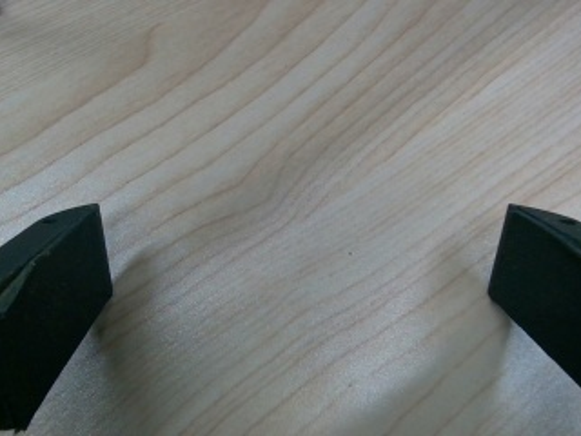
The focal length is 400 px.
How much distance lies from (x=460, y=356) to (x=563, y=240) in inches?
2.42

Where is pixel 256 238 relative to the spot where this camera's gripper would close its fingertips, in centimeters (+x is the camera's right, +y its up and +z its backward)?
(-1.5, 0.0, -2.5)

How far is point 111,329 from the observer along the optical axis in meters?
0.122

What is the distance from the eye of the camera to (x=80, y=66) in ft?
0.538

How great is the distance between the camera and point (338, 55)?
175mm

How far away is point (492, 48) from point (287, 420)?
17.8 centimetres

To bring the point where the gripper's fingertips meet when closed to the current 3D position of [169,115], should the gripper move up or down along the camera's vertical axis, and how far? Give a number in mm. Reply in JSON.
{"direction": "up", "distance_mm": 49}

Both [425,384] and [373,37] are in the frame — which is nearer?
[425,384]

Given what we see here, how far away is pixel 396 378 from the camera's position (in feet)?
0.407

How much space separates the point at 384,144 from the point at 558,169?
6.8cm

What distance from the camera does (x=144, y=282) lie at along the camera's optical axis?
0.428 ft

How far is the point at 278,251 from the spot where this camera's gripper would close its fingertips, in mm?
25

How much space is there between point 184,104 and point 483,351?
0.141 m

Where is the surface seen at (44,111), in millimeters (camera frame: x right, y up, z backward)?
(-100, 43, -154)

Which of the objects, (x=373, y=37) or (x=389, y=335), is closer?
(x=389, y=335)

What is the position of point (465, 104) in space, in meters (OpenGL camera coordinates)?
(0.072, 0.047, -0.168)

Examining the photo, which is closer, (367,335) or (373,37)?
(367,335)

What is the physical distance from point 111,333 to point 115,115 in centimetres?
8.6

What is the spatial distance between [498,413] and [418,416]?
0.081 ft

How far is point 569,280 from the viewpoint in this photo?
80 mm

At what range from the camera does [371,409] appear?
0.394ft

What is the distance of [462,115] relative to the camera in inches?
6.51

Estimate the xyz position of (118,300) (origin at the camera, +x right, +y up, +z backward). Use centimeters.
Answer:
(-5.7, -2.7, -12.7)

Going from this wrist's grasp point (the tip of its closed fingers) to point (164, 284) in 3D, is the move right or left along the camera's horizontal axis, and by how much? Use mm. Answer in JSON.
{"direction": "left", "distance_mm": 45}

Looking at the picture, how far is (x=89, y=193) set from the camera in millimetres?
142
